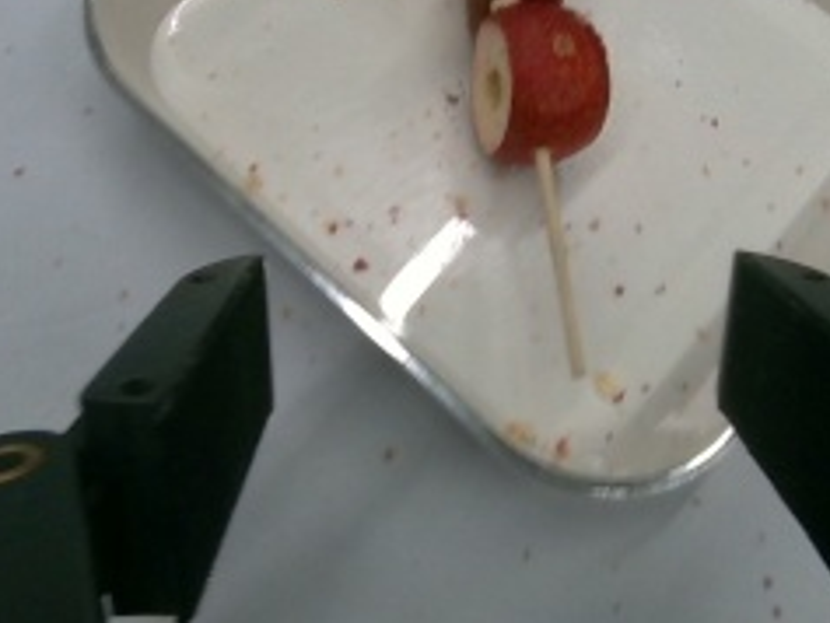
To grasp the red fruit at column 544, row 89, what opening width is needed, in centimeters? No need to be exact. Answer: About 3 cm
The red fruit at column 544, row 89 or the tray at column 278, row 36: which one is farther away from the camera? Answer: The tray
